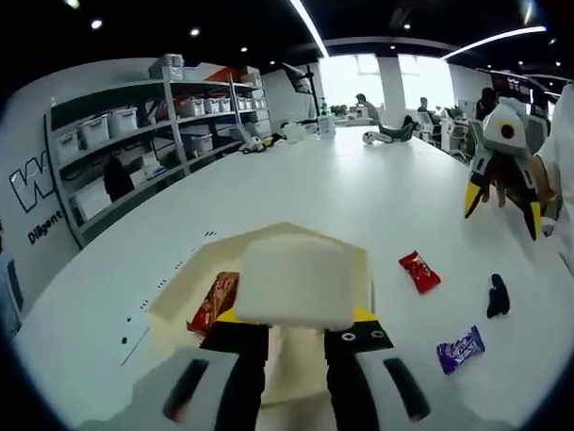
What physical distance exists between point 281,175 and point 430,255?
0.44 m

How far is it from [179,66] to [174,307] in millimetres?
2811

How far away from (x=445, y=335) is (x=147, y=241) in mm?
499

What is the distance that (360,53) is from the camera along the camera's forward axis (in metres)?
3.74

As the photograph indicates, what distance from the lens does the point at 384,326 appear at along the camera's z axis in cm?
12.9

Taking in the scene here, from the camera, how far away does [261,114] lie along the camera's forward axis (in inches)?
163.76

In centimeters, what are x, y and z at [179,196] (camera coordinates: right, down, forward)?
(-36.7, -6.4, 60.8)

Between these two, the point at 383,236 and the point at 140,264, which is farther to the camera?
the point at 140,264

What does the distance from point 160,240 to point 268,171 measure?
395mm

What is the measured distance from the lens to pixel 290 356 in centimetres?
12.3

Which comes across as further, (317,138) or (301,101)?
(301,101)

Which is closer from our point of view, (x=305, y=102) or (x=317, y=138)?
(x=317, y=138)

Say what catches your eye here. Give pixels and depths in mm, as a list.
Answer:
- container (174,301): 172 mm

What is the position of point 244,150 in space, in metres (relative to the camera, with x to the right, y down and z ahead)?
(-0.252, -0.381, 1.112)

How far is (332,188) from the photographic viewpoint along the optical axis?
1.326ft

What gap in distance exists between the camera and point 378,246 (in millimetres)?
218

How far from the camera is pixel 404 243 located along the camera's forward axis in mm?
210

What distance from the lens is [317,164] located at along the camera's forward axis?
598 mm
